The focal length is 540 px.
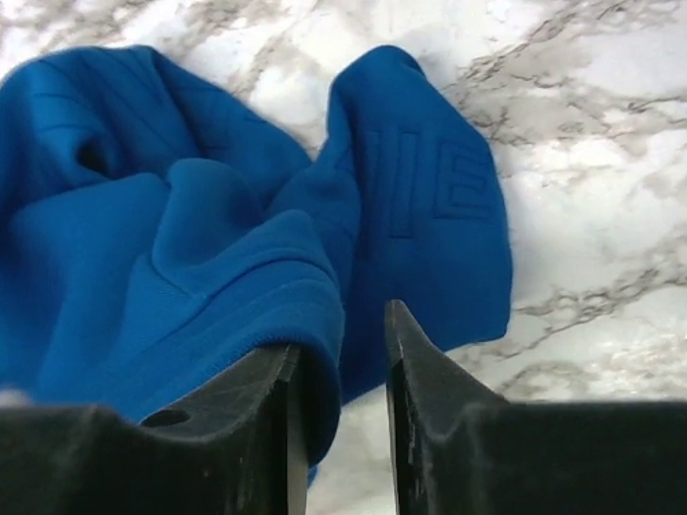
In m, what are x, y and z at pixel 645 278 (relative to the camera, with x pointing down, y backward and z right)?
(0.012, -0.300, 0.174)

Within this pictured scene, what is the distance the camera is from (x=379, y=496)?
0.373m

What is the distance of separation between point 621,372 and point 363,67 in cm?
23.7

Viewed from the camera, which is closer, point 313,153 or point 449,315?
point 449,315

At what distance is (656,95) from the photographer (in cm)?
28.8

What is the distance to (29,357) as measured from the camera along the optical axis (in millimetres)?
269

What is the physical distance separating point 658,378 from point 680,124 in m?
0.146

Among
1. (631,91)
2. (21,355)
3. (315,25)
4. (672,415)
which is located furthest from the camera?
(315,25)

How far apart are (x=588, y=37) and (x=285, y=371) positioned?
288 millimetres

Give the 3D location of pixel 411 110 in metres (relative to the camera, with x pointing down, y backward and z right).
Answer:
(-0.084, -0.305, 0.039)

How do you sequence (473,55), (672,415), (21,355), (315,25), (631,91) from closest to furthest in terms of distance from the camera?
1. (672,415)
2. (21,355)
3. (631,91)
4. (473,55)
5. (315,25)

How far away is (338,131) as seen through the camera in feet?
1.041

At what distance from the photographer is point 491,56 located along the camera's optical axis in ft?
1.045

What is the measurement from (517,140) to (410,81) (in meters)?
0.074

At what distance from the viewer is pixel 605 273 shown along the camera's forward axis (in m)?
0.308

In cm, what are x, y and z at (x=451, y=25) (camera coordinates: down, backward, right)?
(-14.4, -32.5, 6.7)

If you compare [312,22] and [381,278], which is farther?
[312,22]

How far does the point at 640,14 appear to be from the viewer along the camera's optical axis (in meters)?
0.287

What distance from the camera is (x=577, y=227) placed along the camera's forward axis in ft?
1.018

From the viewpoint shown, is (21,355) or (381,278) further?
(381,278)

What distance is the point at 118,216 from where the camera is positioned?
0.931ft

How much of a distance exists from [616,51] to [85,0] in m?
0.389

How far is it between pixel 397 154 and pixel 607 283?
14.5cm
